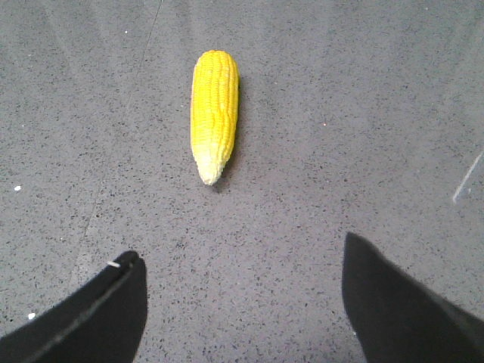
Sideways move to line up with the corn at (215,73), please. Use inches. Number only. Positive means left. Answer: 1.2
How far ahead of the fingertips is the corn, measured along the gripper's pointing direction? Use inches. Number only. Answer: 12.3
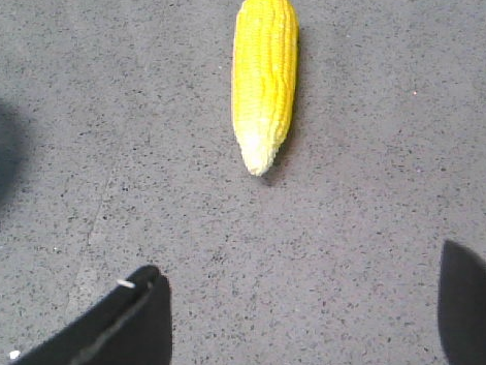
Sideways move to line up with the corn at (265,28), please. Use inches. Number only. Positive means left. Answer: 1.2
How far ahead of the fingertips is the corn, measured along the gripper's pointing direction? Use inches. Number only. Answer: 12.1
